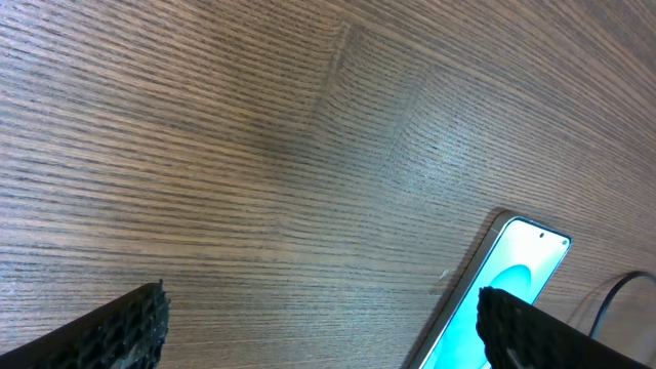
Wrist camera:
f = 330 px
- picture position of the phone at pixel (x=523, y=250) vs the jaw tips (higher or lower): higher
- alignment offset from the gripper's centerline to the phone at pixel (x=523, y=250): 11.3 cm right, 4.5 cm down
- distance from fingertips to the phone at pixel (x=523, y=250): 14.8 cm
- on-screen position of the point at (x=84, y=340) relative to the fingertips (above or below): below
